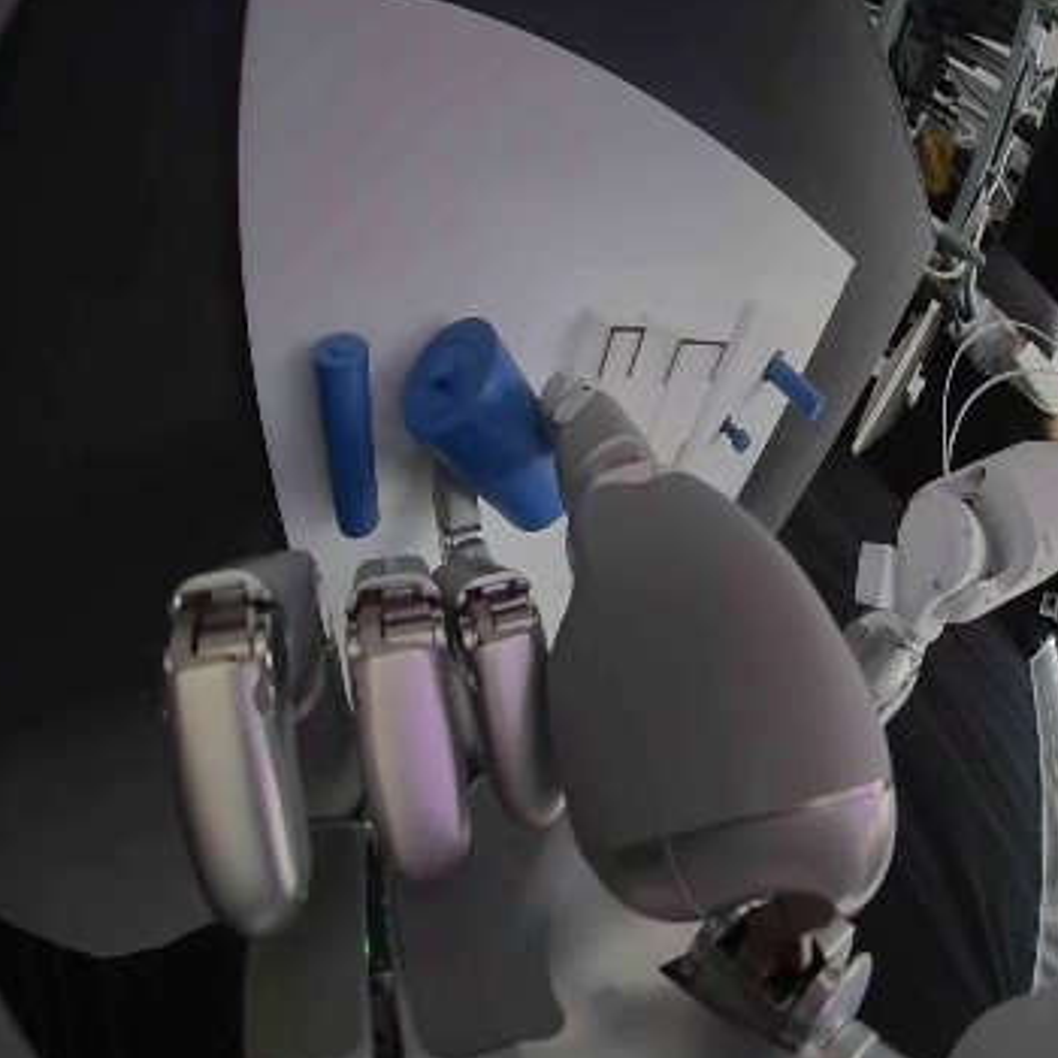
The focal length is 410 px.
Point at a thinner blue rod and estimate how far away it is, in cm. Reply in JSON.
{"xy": [343, 427], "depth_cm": 9.4}
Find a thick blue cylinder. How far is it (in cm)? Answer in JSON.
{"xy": [491, 418], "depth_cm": 10.8}
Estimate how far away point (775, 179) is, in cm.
16.9
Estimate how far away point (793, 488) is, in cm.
63.3
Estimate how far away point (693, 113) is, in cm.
12.1
